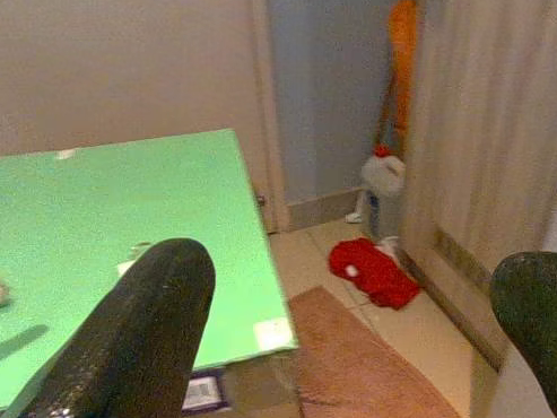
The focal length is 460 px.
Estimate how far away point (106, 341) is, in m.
0.064
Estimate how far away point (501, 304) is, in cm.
10.0
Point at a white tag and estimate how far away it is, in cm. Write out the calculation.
Location: (273, 333)
Edge pixels: (256, 338), (291, 330)
Size in pixels = sqrt((291 - 256)^2 + (338 - 330)^2) = 36 px
Real size: about 2.6 cm
Distance = focal length * real size / size in pixels = 460 * 2.6 / 36 = 33.2 cm
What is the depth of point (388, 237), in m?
1.196
